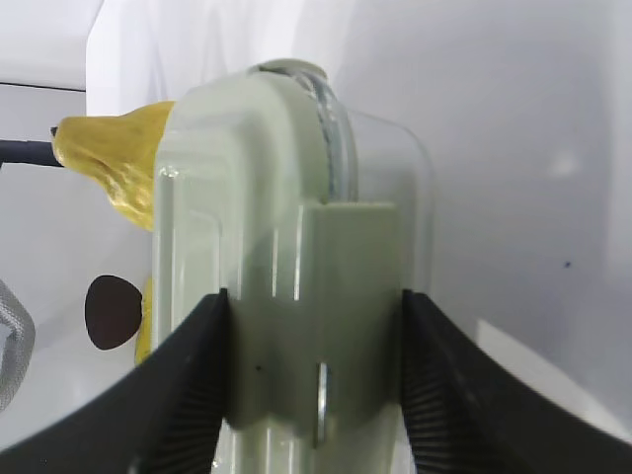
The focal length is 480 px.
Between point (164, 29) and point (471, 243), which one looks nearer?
point (471, 243)

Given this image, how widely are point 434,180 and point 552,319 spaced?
2.17 inches

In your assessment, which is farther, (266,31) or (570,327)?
(266,31)

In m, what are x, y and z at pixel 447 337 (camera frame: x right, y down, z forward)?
(0.025, 0.022, 0.092)

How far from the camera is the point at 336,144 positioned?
0.343 feet

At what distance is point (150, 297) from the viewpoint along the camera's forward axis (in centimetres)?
37.3

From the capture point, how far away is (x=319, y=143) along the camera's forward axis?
102mm

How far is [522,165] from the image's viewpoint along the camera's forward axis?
0.130 meters

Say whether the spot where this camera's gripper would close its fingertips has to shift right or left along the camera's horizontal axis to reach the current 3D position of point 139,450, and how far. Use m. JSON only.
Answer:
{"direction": "left", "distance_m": 0.021}

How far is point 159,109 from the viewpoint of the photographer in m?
0.270

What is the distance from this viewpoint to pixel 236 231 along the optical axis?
11.0 centimetres

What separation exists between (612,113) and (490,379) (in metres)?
0.070

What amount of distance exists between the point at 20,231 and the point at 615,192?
0.363m

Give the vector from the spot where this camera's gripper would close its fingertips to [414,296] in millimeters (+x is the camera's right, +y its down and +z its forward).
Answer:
(23, -8, -11)

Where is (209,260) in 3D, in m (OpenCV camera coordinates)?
(-0.029, 0.011, 0.128)

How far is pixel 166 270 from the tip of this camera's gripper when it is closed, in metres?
0.058

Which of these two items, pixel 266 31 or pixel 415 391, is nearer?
pixel 415 391

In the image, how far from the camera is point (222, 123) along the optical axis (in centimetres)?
12.0

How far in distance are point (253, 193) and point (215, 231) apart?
0.080 ft

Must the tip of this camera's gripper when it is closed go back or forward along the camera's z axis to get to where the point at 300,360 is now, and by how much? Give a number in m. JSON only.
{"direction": "back", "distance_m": 0.024}

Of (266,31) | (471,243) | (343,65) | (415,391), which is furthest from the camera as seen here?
(266,31)

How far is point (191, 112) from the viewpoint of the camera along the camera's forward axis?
5.57 inches

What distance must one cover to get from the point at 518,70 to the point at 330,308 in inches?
3.30

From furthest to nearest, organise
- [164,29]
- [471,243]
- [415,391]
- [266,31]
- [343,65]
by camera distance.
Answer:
[164,29]
[266,31]
[343,65]
[471,243]
[415,391]

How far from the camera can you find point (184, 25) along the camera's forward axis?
0.366 meters

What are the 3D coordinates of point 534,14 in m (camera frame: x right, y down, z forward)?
(0.056, -0.053, 0.126)

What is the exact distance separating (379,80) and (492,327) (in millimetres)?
95
